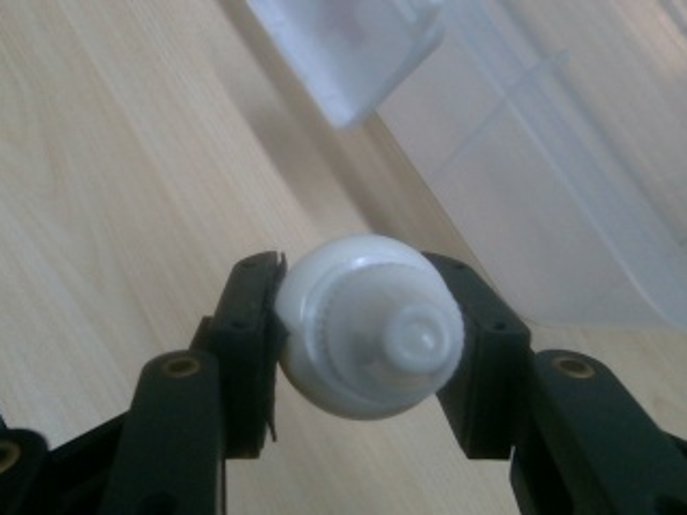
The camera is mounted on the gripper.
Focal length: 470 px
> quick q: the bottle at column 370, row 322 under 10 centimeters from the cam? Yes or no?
Yes.
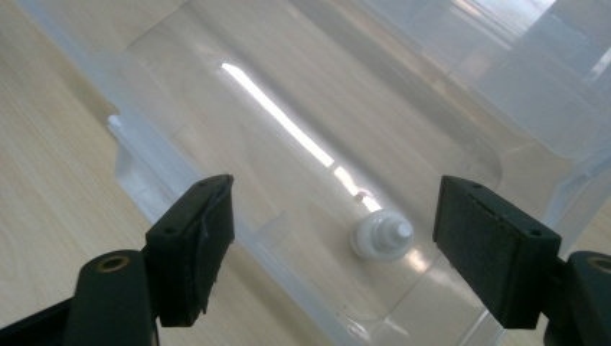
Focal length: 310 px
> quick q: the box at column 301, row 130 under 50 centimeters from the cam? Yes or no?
Yes.
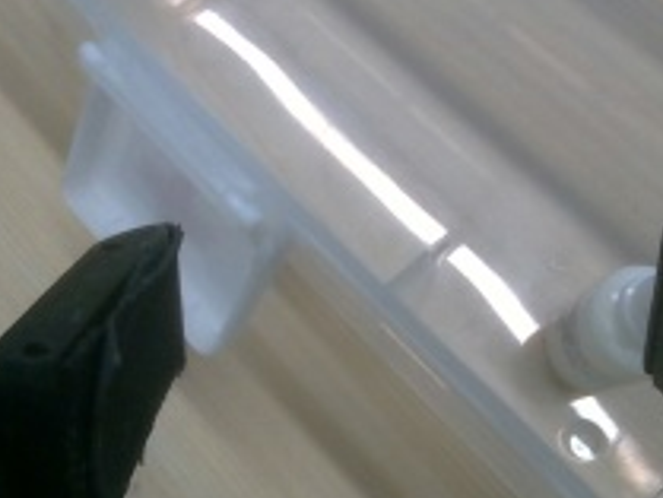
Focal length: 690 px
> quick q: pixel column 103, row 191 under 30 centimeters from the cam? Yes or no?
Yes.
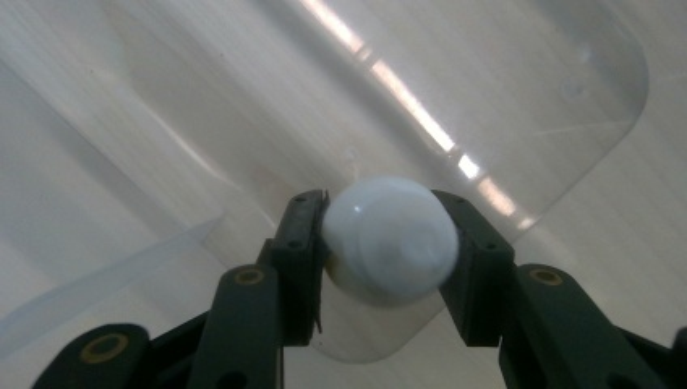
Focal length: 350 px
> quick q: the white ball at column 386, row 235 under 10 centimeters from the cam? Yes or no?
Yes.
